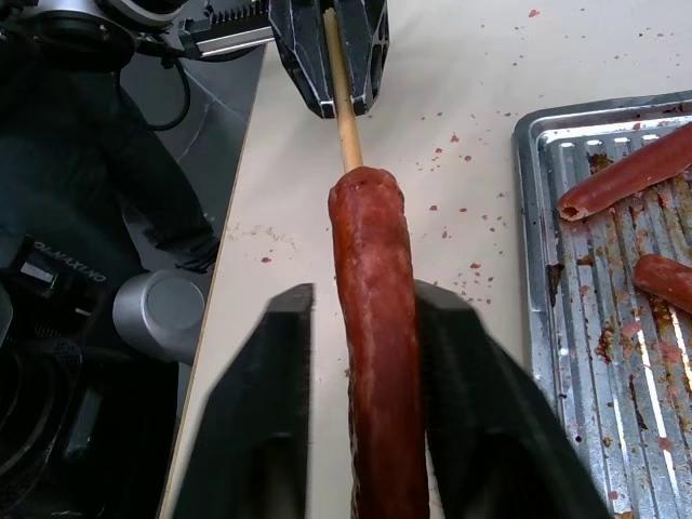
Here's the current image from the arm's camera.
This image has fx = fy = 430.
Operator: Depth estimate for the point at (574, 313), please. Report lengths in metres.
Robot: 0.181 m.
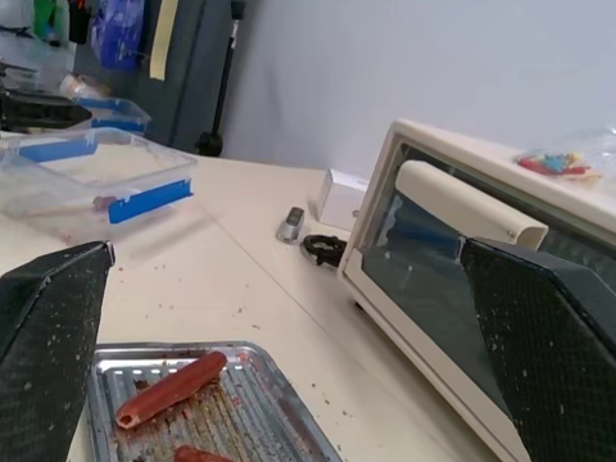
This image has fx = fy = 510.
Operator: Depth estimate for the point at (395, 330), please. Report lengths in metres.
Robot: 0.457 m.
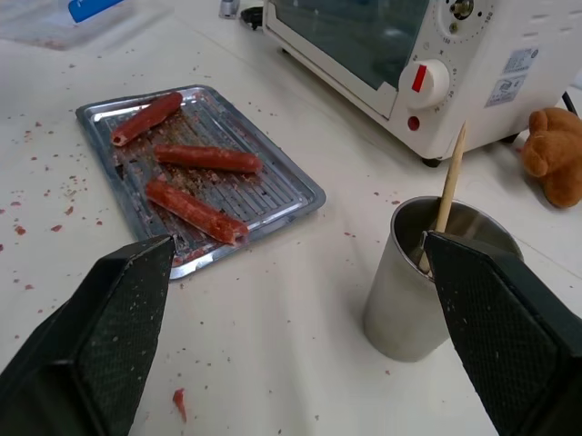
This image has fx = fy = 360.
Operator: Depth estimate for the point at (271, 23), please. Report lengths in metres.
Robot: 0.489 m.
